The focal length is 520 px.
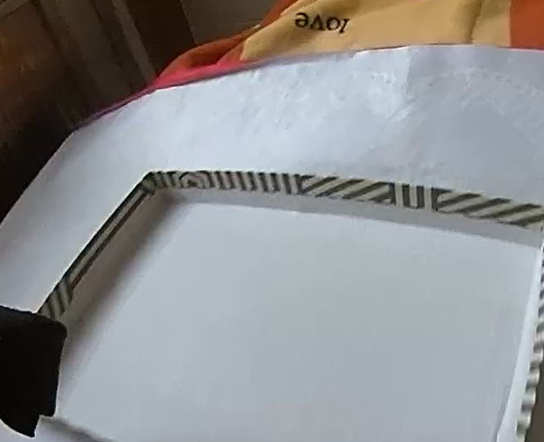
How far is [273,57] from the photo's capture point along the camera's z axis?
1.601 ft

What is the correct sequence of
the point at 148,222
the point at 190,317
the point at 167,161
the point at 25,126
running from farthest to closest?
the point at 25,126 → the point at 167,161 → the point at 148,222 → the point at 190,317

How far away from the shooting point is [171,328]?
13.51 inches

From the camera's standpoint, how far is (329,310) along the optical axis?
318 mm

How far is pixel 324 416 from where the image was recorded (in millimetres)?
262

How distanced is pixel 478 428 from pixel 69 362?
283mm

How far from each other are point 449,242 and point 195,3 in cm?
70.0

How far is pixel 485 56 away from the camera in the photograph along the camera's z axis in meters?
0.39

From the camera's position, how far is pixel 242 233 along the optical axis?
1.301ft

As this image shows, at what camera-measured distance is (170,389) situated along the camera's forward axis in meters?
0.30

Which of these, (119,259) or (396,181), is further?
(119,259)

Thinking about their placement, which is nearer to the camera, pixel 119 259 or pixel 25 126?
pixel 119 259

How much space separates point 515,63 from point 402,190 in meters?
0.16

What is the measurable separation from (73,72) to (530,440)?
76.1 cm

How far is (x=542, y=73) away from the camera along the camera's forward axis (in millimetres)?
368

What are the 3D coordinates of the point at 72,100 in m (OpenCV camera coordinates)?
(-0.305, -0.199, 0.741)

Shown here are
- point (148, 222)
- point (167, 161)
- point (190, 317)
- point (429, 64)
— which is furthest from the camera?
point (167, 161)

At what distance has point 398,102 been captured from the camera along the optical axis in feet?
1.32

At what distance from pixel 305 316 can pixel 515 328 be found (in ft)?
0.43

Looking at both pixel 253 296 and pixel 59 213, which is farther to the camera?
pixel 59 213

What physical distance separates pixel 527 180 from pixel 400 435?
21.2 centimetres

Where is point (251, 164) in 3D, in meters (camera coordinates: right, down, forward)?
(-0.018, -0.048, 0.433)

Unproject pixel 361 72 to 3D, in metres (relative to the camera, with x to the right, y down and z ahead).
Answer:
(0.074, -0.134, 0.436)
